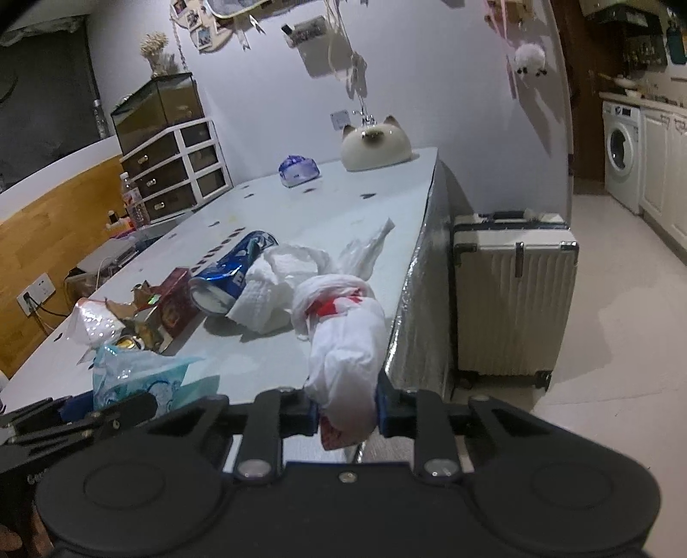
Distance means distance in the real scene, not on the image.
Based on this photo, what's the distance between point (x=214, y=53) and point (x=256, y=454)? My estimate is 123.4 cm.
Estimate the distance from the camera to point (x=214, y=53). It's roughly 79.1 cm from the lens.
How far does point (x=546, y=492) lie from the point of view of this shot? Around 4.3 cm.
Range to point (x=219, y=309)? The camera is 30.0 cm from point (x=219, y=309).
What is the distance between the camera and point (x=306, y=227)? 49.6 cm, roughly.
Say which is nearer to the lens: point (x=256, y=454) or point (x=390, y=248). Should be point (x=256, y=454).
